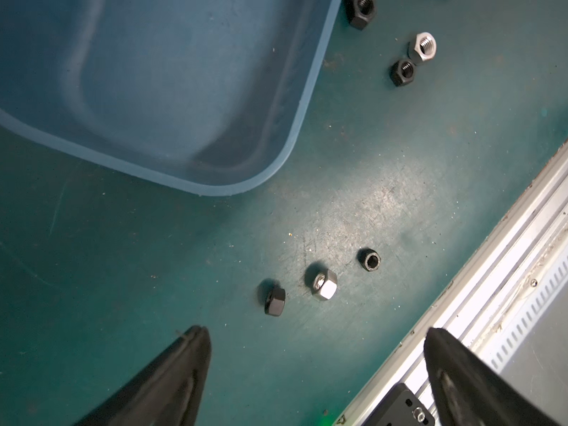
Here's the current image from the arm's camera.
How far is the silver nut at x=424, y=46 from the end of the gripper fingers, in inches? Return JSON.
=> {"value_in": 10.6}
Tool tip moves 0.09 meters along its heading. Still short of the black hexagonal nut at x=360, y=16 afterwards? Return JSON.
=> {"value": true}
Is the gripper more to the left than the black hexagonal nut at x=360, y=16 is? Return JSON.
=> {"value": true}
